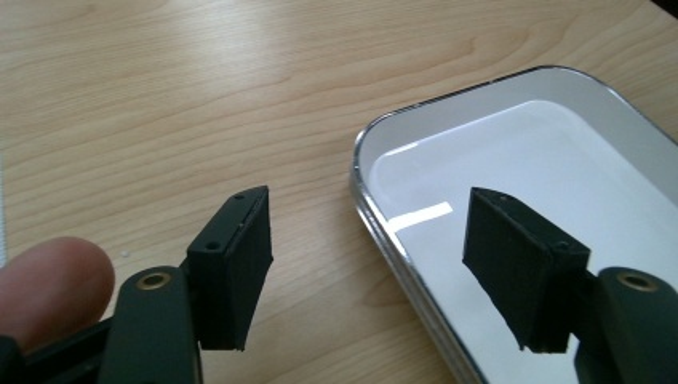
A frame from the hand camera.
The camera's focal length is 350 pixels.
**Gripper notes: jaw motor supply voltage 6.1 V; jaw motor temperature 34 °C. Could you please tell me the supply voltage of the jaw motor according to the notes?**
6.1 V

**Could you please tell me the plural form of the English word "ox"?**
Oxen

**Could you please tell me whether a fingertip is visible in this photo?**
Yes, a fingertip is visible.

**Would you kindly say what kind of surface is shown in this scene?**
The scene shows a light wooden surface with a visible grain.

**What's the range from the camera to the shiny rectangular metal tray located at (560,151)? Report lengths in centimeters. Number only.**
18.8

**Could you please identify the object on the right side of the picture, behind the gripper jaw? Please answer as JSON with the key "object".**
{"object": "tray"}

